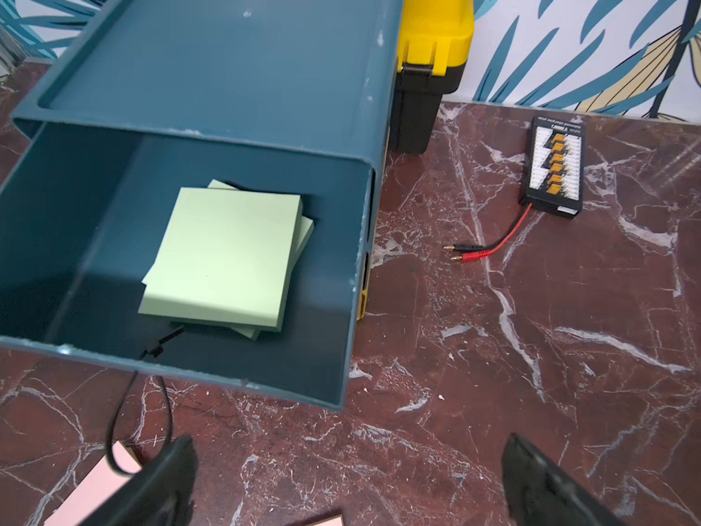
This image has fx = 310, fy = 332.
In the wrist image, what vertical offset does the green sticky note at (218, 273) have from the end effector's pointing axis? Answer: up by 10 millimetres
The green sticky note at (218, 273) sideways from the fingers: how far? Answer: left by 73 millimetres
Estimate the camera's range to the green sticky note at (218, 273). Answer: approximately 172 millimetres
